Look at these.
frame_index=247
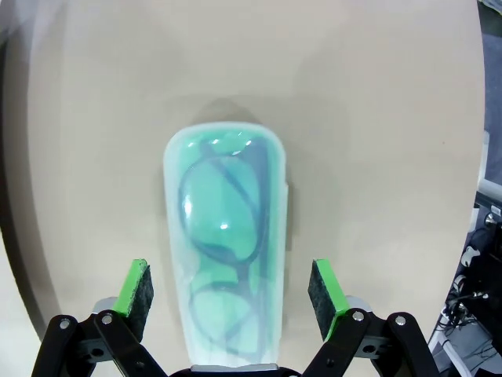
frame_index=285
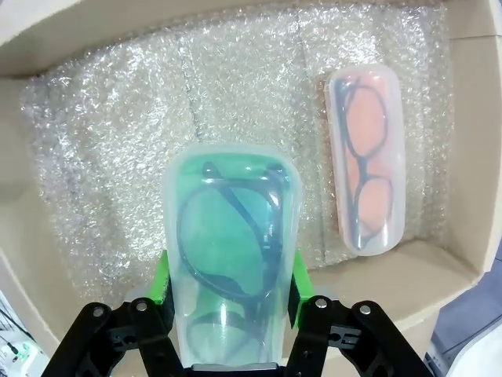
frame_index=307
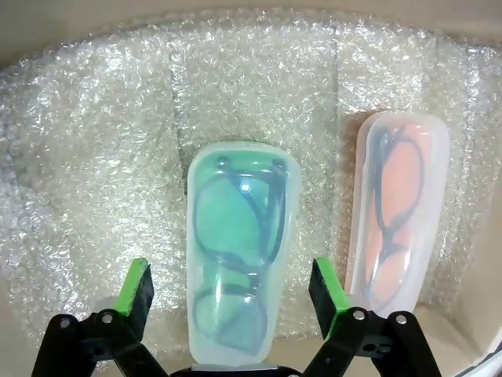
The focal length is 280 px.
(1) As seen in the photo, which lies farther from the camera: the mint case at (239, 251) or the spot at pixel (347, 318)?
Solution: the mint case at (239, 251)
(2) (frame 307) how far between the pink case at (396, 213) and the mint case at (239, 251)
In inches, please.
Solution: 3.9 inches
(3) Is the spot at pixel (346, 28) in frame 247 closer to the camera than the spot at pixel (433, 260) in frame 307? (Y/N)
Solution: Y
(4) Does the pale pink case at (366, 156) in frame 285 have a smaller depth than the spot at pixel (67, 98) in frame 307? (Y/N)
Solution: N
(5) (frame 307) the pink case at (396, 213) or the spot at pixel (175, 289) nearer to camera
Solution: the pink case at (396, 213)
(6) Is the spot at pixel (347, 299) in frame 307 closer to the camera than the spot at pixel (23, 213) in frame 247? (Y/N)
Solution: Y
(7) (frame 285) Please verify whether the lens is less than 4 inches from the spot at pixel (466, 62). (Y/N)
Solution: N
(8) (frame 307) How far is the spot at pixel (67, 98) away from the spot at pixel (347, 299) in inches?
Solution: 7.0 inches
